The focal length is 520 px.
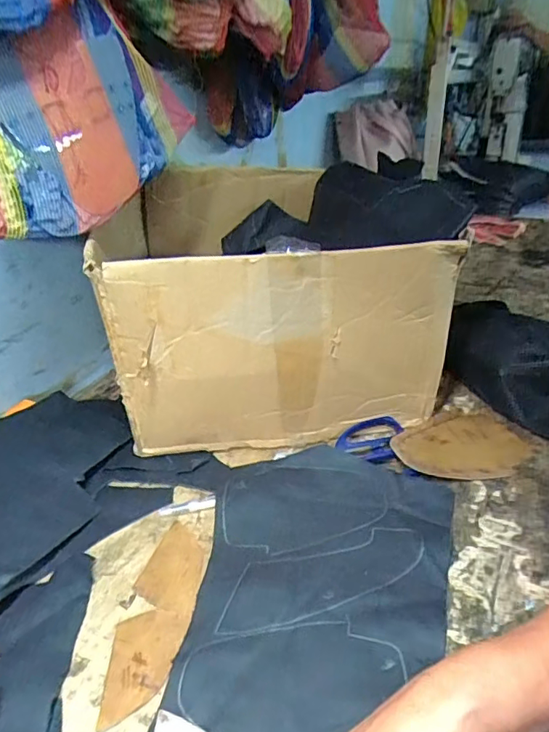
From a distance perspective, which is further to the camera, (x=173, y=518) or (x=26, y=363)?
(x=26, y=363)

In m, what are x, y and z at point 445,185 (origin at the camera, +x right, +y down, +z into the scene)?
(0.200, -0.211, 0.609)

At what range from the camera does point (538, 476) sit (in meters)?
0.533

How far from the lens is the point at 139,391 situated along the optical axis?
526mm

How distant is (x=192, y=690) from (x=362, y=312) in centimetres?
34.4

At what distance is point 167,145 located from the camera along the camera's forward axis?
0.571m

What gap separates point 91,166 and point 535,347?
517 mm

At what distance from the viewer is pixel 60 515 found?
1.641ft

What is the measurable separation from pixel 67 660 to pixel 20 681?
0.109ft

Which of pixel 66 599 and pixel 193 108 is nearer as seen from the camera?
pixel 66 599

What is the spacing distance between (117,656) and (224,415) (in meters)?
0.242

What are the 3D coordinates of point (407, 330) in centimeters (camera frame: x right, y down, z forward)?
(13.6, -3.6, 53.4)

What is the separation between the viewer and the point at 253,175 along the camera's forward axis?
2.410 ft

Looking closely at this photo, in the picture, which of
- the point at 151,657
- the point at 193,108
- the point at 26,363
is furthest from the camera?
the point at 193,108

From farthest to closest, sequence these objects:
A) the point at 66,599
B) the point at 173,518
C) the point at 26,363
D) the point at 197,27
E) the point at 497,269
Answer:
the point at 497,269, the point at 26,363, the point at 197,27, the point at 173,518, the point at 66,599

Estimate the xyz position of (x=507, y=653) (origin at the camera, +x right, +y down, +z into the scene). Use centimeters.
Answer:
(12.1, 15.0, 27.1)

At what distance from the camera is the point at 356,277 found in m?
0.483

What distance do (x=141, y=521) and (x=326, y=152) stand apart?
1.413m

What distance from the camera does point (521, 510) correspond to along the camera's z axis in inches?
19.69

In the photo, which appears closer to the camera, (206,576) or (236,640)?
(236,640)

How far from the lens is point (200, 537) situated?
0.496 metres

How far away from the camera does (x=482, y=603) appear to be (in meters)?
0.422

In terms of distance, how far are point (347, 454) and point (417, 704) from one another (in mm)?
313
